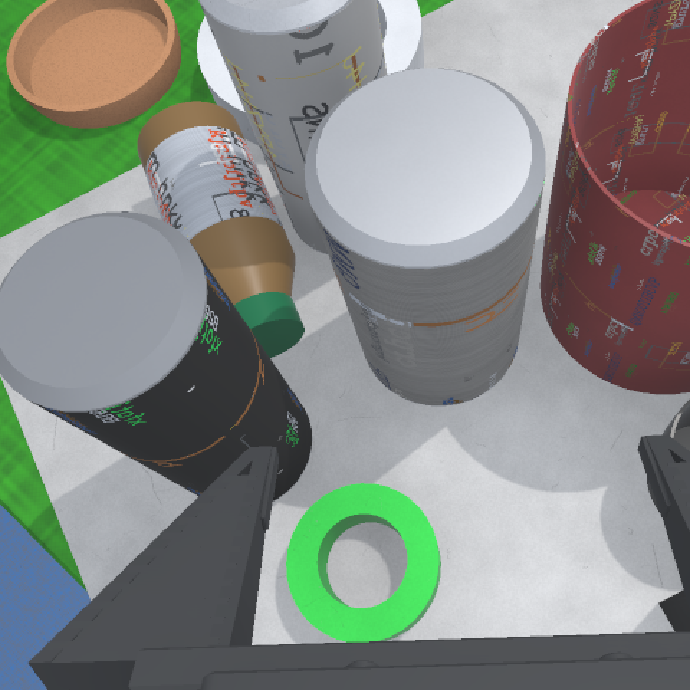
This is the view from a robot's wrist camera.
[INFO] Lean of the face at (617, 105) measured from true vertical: 1°
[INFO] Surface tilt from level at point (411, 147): 0°
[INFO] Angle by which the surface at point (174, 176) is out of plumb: 67°
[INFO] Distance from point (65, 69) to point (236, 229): 7.1 inches
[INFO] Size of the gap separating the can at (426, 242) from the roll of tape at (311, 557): 1.5 inches
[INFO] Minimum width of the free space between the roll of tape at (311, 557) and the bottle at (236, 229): 2.6 inches
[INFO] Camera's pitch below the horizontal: 65°
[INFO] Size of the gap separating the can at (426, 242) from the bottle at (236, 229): 0.8 inches
